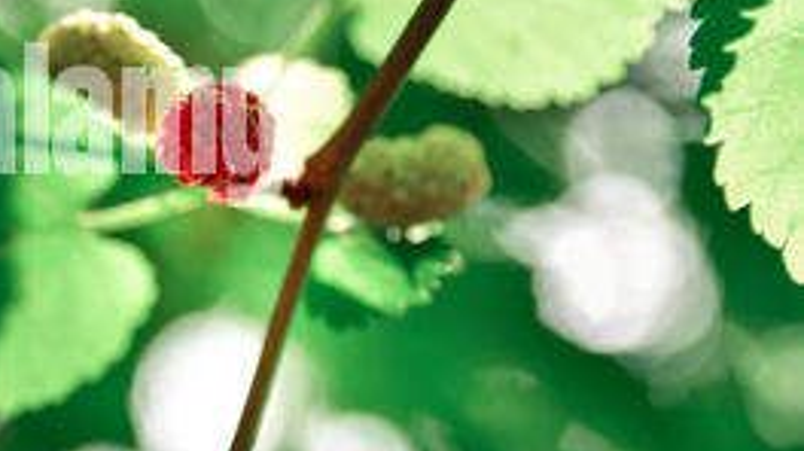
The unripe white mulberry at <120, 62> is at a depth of 25.8 centimetres.
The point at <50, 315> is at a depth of 30.7 centimetres.
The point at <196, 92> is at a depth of 25.0 centimetres.
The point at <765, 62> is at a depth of 25.5 centimetres.
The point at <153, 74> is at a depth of 25.6 centimetres.
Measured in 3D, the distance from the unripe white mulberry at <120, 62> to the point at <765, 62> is 7.5 centimetres.
